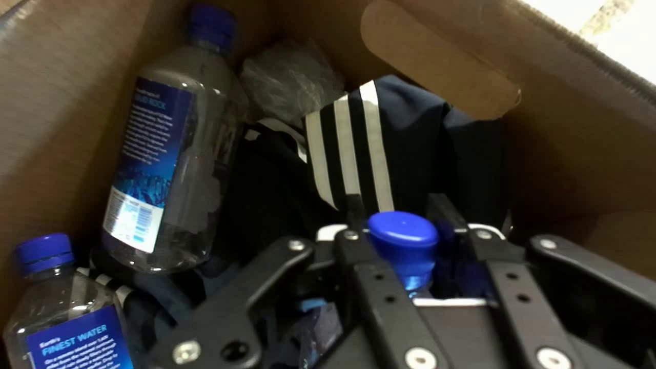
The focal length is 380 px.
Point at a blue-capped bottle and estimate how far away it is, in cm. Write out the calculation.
Position in the image: (403, 243)
Edges: (386, 212), (432, 274)
Size in the image = √((432 − 386)² + (274 − 212)²) = 77 px
Real size ≈ 3.1 cm
Distance from the camera = focal length × real size ÷ size in the image = 380 × 3.1 ÷ 77 = 15.3 cm
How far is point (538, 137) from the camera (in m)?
0.225
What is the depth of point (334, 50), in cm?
30.6
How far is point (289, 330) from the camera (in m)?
0.117
